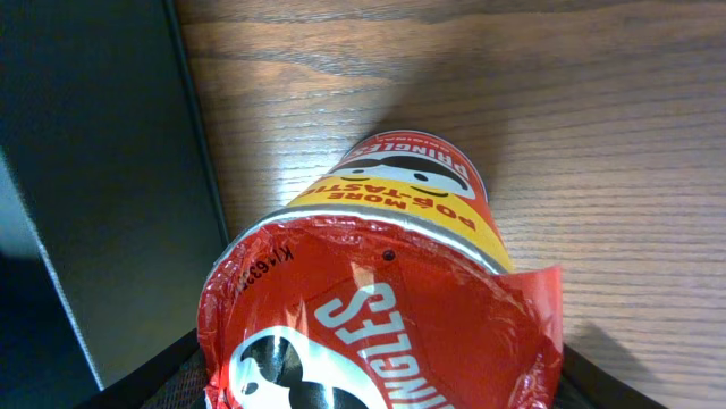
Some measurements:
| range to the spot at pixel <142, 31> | 13.9 cm |
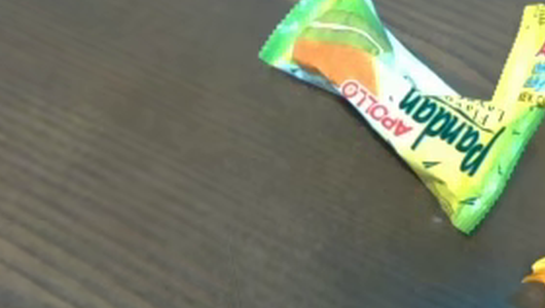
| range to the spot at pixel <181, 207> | 24.3 cm |
